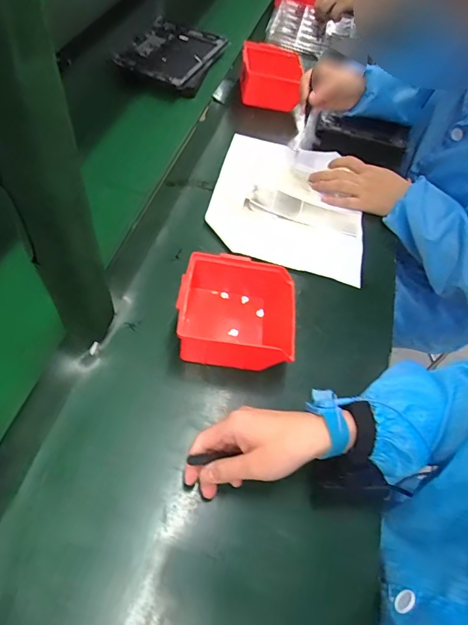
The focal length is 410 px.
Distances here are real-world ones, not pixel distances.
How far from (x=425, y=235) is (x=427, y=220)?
0.96 inches

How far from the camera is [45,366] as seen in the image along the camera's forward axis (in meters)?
0.47

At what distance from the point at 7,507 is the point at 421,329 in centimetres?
79.8

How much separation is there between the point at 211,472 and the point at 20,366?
0.25 metres

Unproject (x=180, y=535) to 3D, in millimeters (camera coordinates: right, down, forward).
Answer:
(-50, 211, 389)

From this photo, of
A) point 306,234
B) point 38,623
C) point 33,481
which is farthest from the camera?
point 306,234

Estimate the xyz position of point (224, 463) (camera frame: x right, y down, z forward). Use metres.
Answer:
(-0.009, 0.139, 0.380)

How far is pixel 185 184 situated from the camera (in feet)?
2.18

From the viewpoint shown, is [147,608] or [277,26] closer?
[147,608]

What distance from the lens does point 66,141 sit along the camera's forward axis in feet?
0.97

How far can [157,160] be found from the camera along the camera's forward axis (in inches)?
37.66

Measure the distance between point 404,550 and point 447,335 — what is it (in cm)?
58.7

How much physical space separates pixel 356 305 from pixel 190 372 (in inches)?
10.39

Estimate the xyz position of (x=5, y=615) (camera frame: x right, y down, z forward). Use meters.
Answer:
(-0.187, 0.248, 0.337)

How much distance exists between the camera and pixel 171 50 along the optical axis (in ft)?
2.84

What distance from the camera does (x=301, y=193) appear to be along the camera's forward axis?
0.70 metres

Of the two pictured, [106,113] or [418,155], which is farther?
[106,113]

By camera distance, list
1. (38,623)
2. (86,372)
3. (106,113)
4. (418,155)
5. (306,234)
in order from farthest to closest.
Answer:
(106,113) > (418,155) > (306,234) > (86,372) > (38,623)

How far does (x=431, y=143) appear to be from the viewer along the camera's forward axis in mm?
780

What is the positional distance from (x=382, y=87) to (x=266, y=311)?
530 millimetres

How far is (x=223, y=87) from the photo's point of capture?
0.84 m

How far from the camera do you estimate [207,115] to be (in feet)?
2.57

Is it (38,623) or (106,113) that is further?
(106,113)
